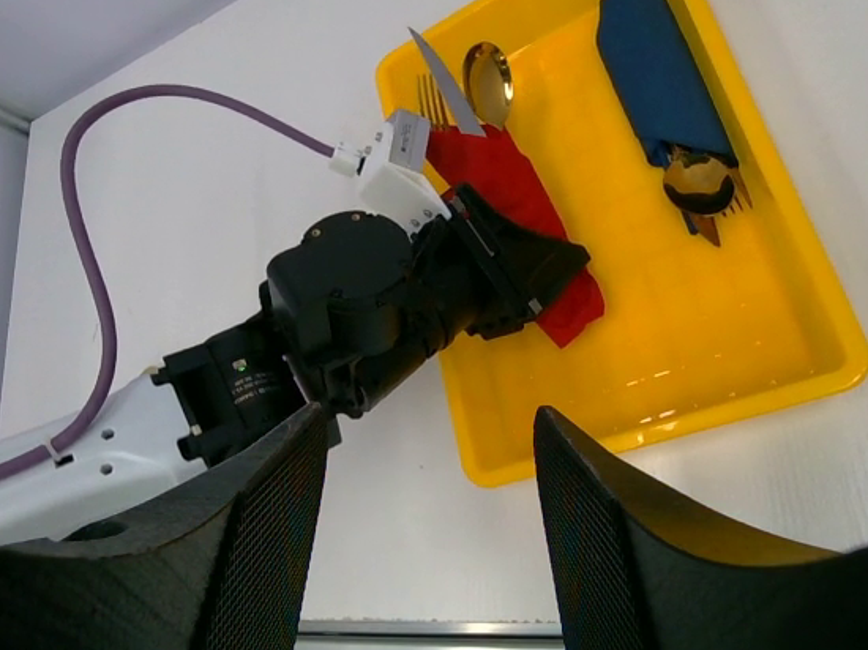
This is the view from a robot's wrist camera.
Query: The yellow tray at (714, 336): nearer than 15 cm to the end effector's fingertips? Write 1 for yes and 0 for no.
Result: 0
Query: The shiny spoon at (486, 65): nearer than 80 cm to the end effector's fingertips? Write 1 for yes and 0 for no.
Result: 1
